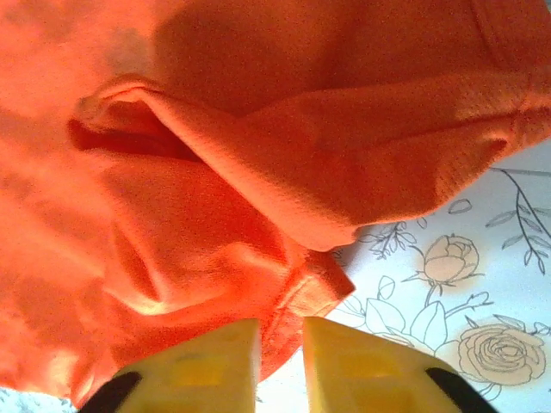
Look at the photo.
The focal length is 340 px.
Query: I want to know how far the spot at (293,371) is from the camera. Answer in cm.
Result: 16
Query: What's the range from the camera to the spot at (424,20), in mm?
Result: 94
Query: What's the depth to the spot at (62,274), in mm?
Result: 205
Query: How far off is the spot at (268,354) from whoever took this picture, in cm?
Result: 14
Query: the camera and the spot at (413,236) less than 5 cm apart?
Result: No
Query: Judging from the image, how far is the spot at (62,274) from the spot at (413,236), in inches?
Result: 8
